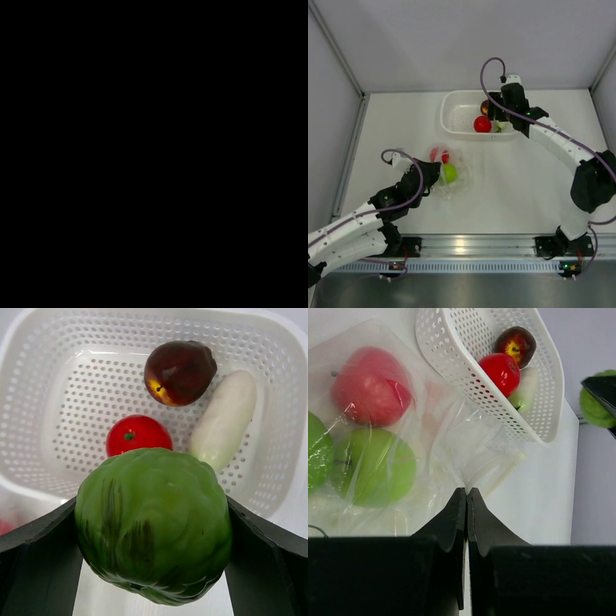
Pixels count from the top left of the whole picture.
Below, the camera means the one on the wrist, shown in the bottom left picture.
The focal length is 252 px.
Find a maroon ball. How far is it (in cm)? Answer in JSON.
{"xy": [179, 371], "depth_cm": 27.4}
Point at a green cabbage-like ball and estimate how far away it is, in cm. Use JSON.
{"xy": [152, 532], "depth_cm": 9.4}
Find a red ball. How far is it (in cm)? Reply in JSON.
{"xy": [139, 434], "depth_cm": 27.3}
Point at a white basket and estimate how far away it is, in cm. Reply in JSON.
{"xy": [5, 391], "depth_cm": 30.5}
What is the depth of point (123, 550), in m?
0.095
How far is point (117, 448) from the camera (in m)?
0.280
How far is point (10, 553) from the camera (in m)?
0.065
